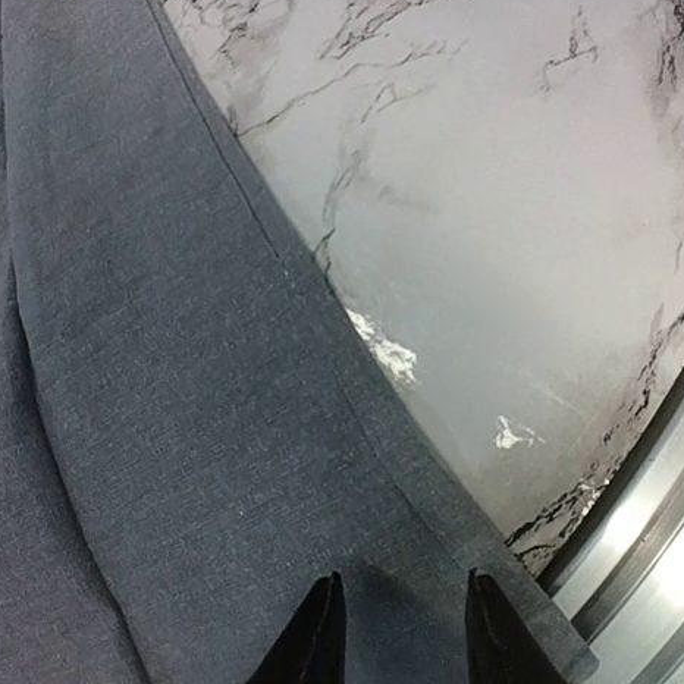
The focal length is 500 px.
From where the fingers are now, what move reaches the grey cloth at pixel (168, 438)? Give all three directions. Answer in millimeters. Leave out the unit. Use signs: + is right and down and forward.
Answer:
(-59, -18, 30)
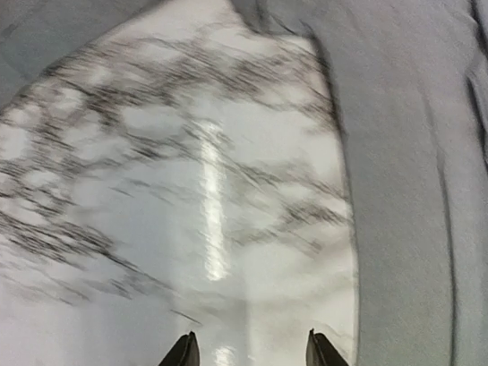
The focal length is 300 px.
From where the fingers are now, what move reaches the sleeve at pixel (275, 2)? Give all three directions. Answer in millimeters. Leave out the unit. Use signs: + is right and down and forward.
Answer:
(18, -136, 181)
